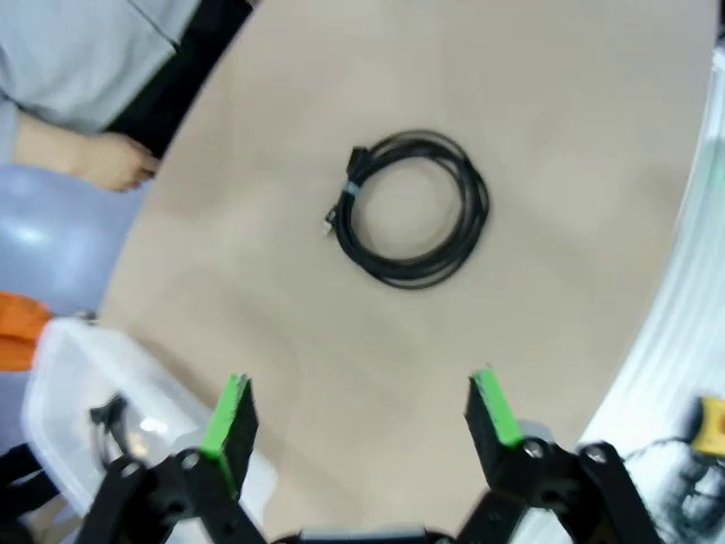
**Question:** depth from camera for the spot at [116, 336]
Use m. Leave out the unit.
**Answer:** 0.445

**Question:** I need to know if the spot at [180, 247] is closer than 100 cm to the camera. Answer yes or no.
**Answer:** yes

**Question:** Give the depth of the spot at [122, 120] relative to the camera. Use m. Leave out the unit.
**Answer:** 0.523

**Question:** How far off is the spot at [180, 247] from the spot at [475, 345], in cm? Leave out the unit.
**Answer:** 36.4

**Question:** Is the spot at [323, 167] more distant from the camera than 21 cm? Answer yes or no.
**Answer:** yes

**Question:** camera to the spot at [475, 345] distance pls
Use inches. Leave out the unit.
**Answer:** 15.8

